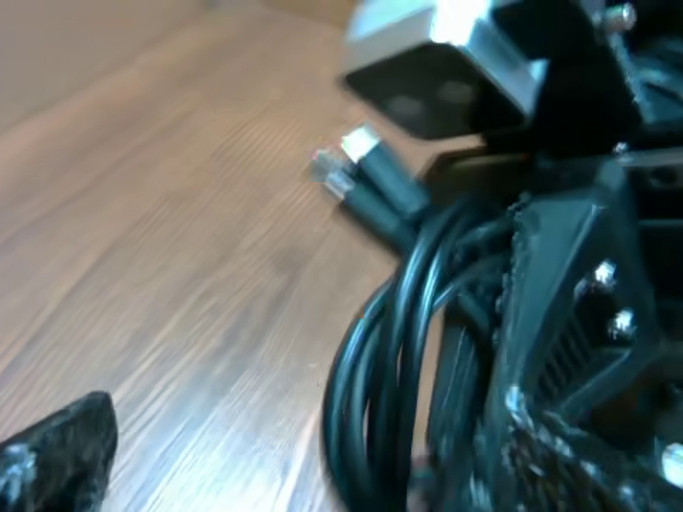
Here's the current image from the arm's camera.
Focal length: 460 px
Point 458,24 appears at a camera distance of 0.10 meters.
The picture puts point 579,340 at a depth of 0.14 meters.
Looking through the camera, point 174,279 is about 0.47 meters away.
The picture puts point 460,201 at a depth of 0.13 meters.
